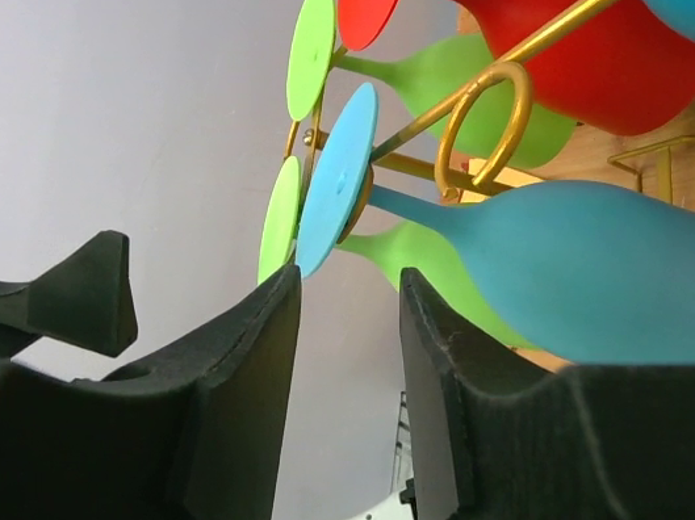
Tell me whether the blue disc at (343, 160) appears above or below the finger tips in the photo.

above

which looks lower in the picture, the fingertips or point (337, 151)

the fingertips

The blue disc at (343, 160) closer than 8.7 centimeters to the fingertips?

yes

